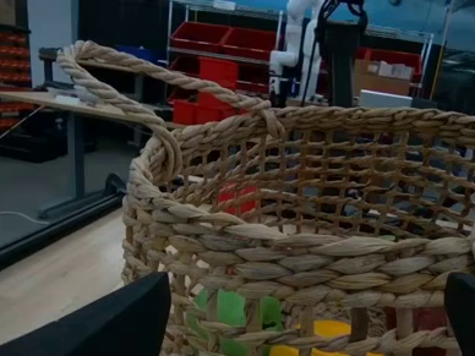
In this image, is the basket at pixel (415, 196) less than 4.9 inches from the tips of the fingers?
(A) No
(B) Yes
A
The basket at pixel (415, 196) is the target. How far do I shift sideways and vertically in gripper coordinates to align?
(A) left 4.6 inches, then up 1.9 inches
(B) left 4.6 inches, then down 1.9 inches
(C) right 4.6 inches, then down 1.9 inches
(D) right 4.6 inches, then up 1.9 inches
C
